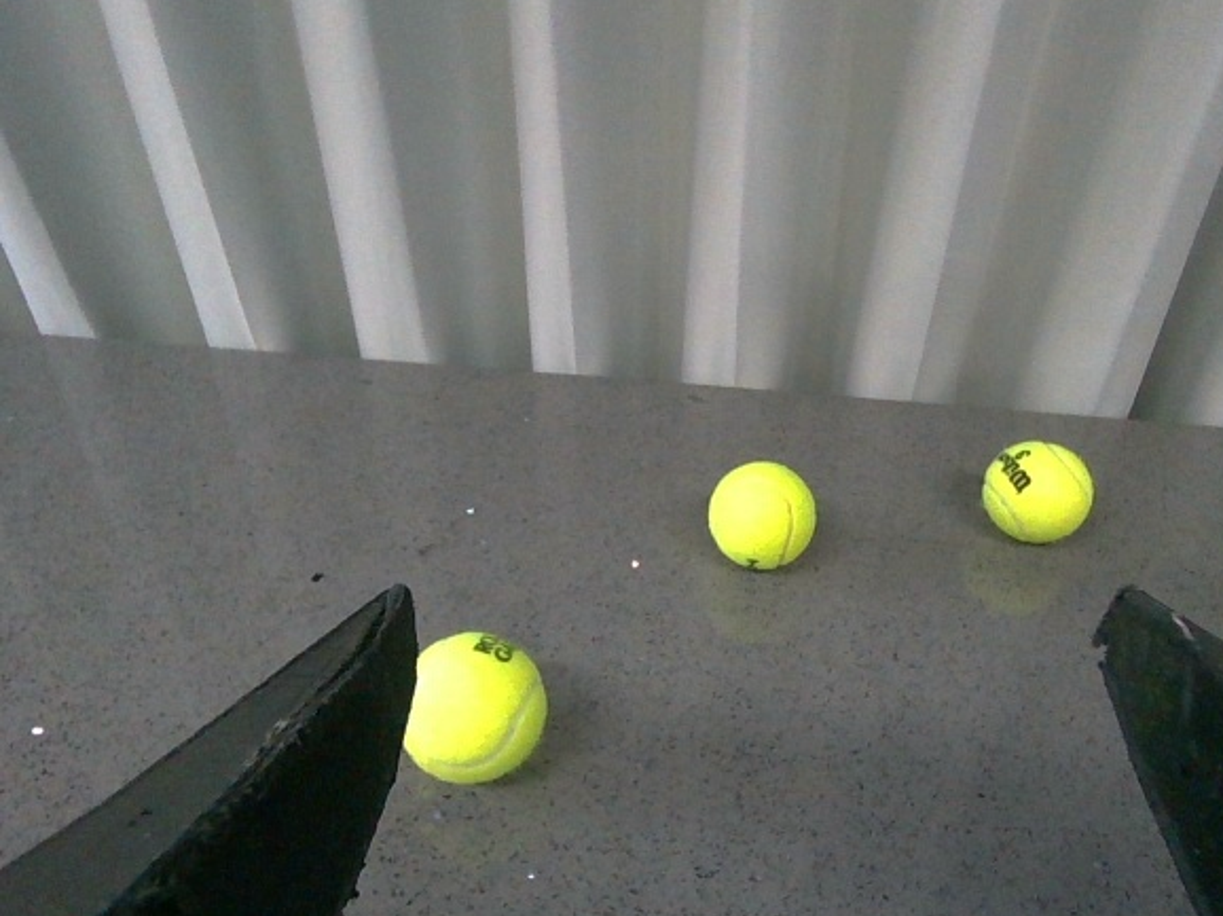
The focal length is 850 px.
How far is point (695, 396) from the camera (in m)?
0.73
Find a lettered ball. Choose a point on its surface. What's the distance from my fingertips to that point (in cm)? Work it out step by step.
Where the fingertips would meet: at (750, 623), depth ≈ 10.2 cm
Lettered ball: at (1037, 485), depth ≈ 53.7 cm
Forward = object depth − fingertip depth = 53.7 − 10.2 = 43.5 cm
Right of the fingertips ≈ 22.2 cm
Down from the fingertips ≈ 0.4 cm
Total distance = √(forward² + right² + down²) = √(43.5² + 22.2² + 0.4²) = 48.8 cm
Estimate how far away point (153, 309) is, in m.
0.77
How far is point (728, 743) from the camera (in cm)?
41.6
